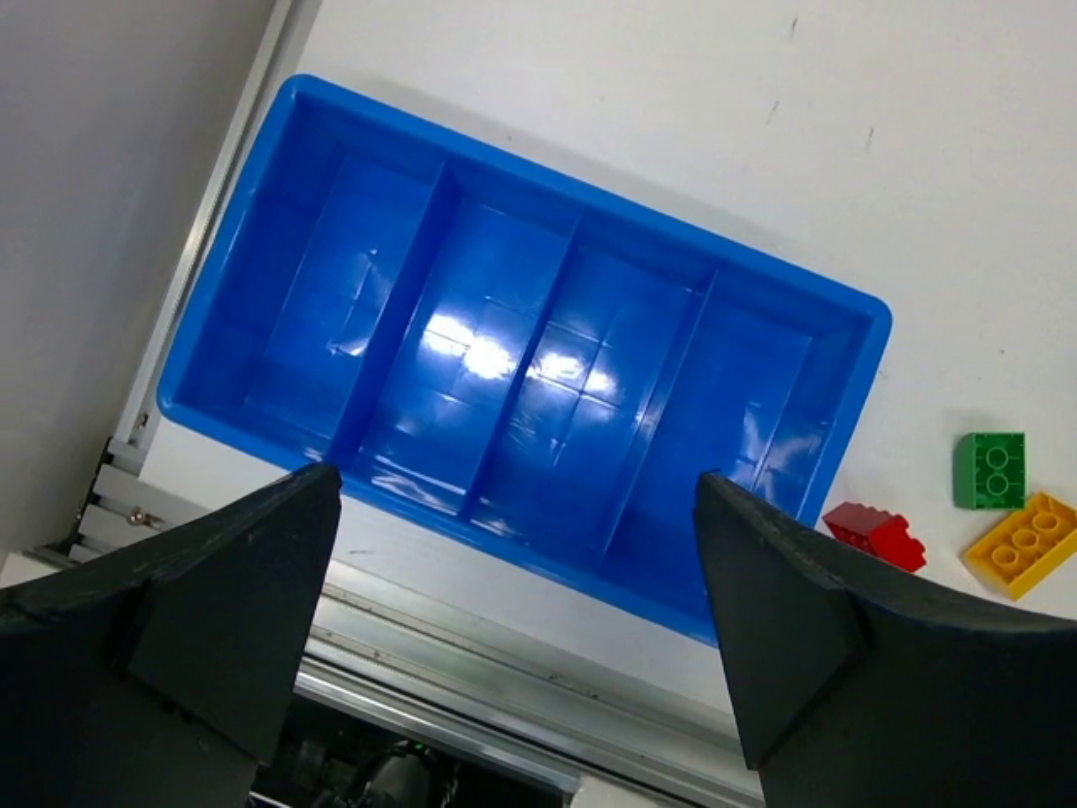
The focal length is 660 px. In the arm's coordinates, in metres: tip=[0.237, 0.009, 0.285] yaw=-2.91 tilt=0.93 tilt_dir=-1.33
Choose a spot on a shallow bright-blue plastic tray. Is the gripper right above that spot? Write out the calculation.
Shallow bright-blue plastic tray: pixel (547, 371)
Going straight down, the gripper lands at: (532, 457)
Offset right in the picture ≈ 0.009 m
Offset up in the picture ≈ 0.055 m
Picture right, in the arm's axes = (cos(yaw), sin(yaw)) = (cos(-2.91), sin(-2.91)) = (-0.973, -0.230)
Picture up, in the arm's axes = (-sin(yaw), cos(yaw)) = (0.230, -0.973)
Move = offset right × picture right + offset up × picture up = 0.009 × (-0.973, -0.230) + 0.055 × (0.230, -0.973) = (0.004, -0.056) m
New position = tip + move = (0.237, 0.009) + (0.004, -0.056) = (0.241, -0.047) m
Distance to move = √(0.004² + (-0.056)²) = 0.056 m
Lined up (within 0.02 m)? 0.056 ≥ 0.02, so no
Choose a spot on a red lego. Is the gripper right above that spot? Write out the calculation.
Red lego: pixel (872, 531)
Going straight down, the gripper lands at: (532, 457)
Offset right in the picture ≈ 0.188 m
Offset up in the picture ≈ -0.037 m
Picture right, in the arm's axes = (cos(yaw), sin(yaw)) = (cos(-2.91), sin(-2.91)) = (-0.973, -0.230)
Picture up, in the arm's axes = (-sin(yaw), cos(yaw)) = (0.230, -0.973)
Move = offset right × picture right + offset up × picture up = 0.188 × (-0.973, -0.230) + (-0.037) × (0.230, -0.973) = (-0.191, -0.007) m
New position = tip + move = (0.237, 0.009) + (-0.191, -0.007) = (0.046, 0.002) m
Distance to move = √((-0.191)² + (-0.007)²) = 0.191 m
Lined up (within 0.02 m)? 0.191 ≥ 0.02, so no
